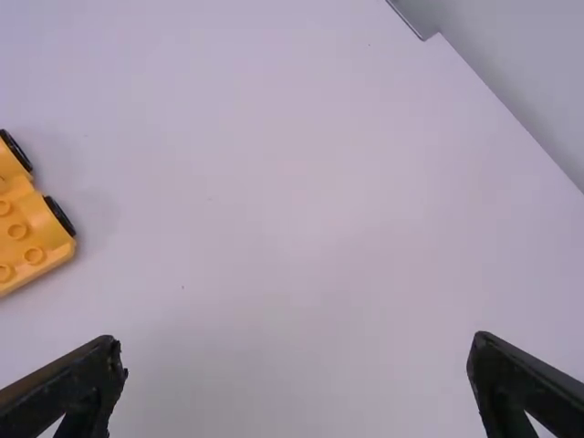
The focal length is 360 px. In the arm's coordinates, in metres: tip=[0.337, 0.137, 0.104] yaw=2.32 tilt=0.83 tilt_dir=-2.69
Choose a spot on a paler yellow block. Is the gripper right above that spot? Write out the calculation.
Paler yellow block: at (37, 233)
Spot straight below the gripper: (228, 349)
Error right in the picture ≈ -0.105 m
Error up in the picture ≈ 0.058 m
Picture right, in the arm's axes = (cos(yaw), sin(yaw)) = (cos(2.32), sin(2.32)) = (-0.681, 0.732)
Picture up, in the arm's axes = (-sin(yaw), cos(yaw)) = (-0.732, -0.681)
Move = error right * picture right + error up * picture up = -0.105 * (-0.681, 0.732) + 0.058 * (-0.732, -0.681) = (0.029, -0.116) m
Target = tip + move = (0.337, 0.137) + (0.029, -0.116) = (0.366, 0.021) m
Length of the move = sqrt(0.029^2 + (-0.116)^2) = 0.120 m
Lined up (within 0.02 m)? 0.120 >= 0.02, so no
